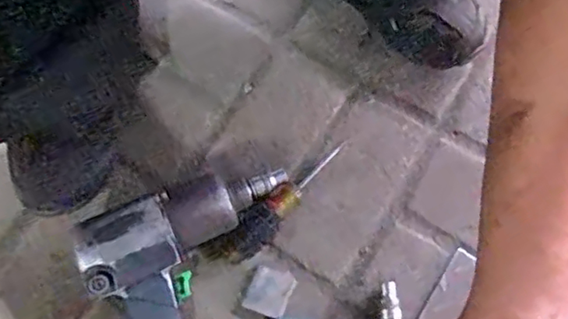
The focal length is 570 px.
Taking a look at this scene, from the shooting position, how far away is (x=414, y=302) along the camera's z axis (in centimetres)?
57.2

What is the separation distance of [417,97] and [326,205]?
16.1 centimetres

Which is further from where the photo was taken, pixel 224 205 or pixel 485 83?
pixel 485 83

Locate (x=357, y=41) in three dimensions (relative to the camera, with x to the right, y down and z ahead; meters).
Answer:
(0.087, -0.138, 0.649)

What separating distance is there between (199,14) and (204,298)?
0.33 m

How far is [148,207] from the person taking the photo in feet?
1.85

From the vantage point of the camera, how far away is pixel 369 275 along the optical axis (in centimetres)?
59.3

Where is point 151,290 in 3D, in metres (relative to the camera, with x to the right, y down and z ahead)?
(-0.121, 0.123, 0.574)

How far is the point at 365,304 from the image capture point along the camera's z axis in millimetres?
585

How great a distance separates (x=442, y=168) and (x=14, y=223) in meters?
0.46

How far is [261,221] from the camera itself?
0.60 metres

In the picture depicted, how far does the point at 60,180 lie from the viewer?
610mm

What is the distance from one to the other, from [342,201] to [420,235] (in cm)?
9.1

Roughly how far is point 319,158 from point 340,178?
33 millimetres

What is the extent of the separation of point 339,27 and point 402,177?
0.19 metres

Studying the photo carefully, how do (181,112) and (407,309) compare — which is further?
(181,112)

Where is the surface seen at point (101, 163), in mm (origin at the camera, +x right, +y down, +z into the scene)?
(-184, 2, 630)

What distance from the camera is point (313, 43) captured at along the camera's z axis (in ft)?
2.19

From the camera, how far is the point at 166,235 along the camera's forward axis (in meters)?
0.56

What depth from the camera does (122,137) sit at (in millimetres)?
641
